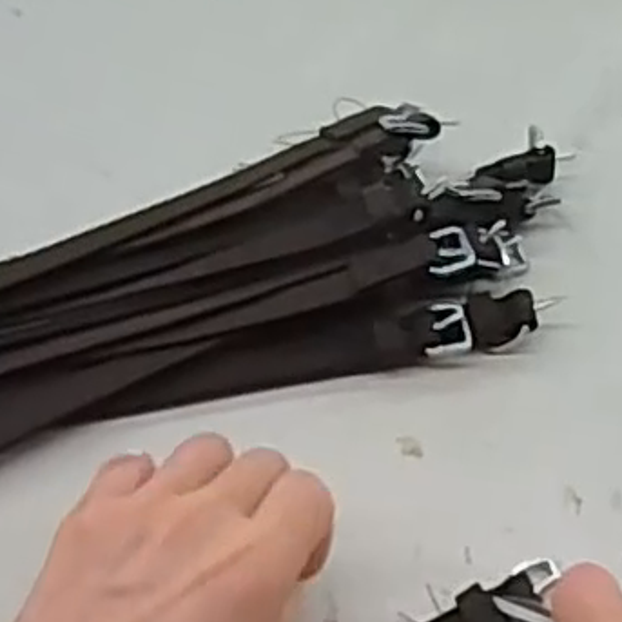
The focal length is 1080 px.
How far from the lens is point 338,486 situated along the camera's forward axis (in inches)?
15.40

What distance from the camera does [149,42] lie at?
0.54 m

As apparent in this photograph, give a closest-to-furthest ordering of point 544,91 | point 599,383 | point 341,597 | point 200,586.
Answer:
point 200,586 < point 341,597 < point 599,383 < point 544,91

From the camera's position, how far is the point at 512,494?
0.39 metres

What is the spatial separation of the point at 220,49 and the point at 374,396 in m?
0.21

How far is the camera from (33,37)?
0.54 metres

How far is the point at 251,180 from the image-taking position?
46.9 centimetres

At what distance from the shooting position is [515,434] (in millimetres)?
401

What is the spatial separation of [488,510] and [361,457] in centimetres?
4.9

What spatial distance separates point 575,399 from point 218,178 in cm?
18.0

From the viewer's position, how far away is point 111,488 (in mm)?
337

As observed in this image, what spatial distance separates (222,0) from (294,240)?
18.1cm

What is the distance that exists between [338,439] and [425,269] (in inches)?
2.83

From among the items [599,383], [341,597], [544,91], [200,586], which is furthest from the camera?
[544,91]

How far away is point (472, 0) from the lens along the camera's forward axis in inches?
20.68

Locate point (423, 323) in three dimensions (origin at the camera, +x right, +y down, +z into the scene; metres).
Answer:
(0.043, 0.005, 0.415)

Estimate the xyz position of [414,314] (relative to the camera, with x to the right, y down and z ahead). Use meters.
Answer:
(0.040, 0.001, 0.415)

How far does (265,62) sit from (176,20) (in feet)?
0.18

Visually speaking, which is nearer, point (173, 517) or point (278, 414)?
point (173, 517)

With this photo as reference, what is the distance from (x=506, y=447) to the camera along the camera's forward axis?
39.9cm

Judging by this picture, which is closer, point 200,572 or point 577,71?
point 200,572

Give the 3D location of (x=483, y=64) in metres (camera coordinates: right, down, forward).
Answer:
(0.082, -0.118, 0.506)
